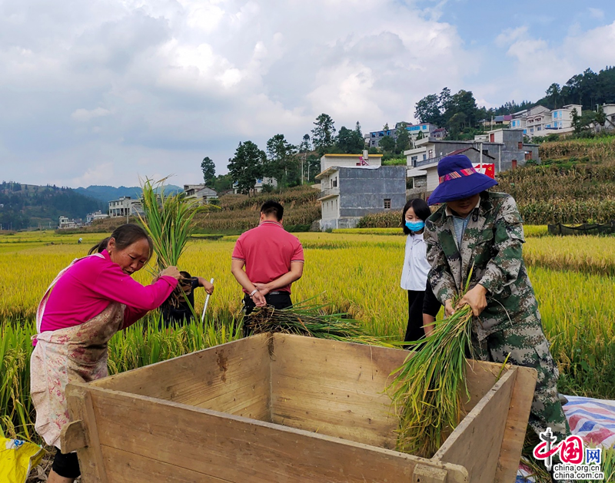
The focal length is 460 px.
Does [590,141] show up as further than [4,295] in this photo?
Yes

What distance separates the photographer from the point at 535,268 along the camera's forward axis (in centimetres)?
657

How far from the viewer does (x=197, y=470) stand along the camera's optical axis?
1220 mm

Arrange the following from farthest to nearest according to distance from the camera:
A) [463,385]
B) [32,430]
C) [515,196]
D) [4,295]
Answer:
[515,196] > [4,295] > [32,430] > [463,385]

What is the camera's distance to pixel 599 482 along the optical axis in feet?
6.40

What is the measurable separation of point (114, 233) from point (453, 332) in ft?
4.91

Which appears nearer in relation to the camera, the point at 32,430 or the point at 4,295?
the point at 32,430

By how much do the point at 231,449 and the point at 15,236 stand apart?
100 ft

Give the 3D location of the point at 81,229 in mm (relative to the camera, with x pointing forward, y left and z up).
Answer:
(30297, 14933, 761)

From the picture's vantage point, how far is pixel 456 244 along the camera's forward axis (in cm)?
220

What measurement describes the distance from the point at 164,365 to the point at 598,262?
256 inches

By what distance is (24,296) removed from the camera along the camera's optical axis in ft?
19.6

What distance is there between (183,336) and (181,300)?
277 mm

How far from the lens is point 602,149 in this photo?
1411 inches

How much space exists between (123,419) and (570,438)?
1912mm

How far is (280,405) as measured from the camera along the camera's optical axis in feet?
7.39

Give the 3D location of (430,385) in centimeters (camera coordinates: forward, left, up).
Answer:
(164, -44, -51)

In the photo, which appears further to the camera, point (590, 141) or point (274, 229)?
point (590, 141)

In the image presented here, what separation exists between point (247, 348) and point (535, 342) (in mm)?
1322

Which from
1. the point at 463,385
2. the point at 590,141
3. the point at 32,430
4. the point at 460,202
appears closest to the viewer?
the point at 463,385

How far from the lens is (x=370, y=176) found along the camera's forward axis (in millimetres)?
33375

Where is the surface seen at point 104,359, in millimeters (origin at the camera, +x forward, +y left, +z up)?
(2154, 954, -555)

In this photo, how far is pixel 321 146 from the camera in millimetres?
64688
